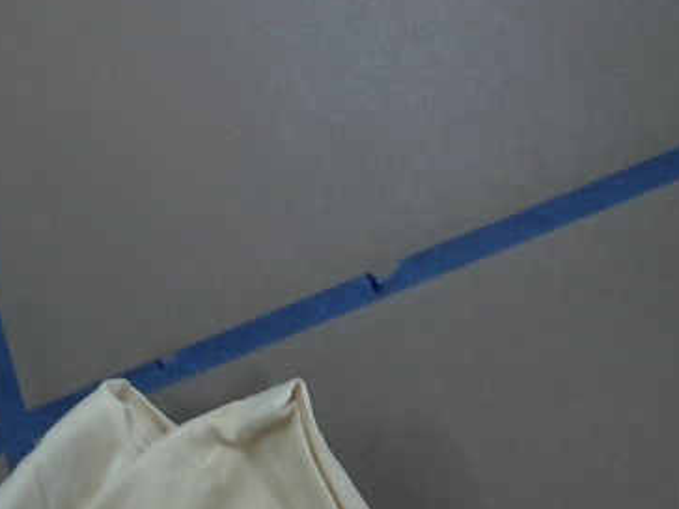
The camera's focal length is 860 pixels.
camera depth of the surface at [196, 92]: 32 cm
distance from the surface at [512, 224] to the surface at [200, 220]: 10 cm
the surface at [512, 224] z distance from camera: 29 cm
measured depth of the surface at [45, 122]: 32 cm
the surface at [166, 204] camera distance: 30 cm
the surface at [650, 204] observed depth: 29 cm
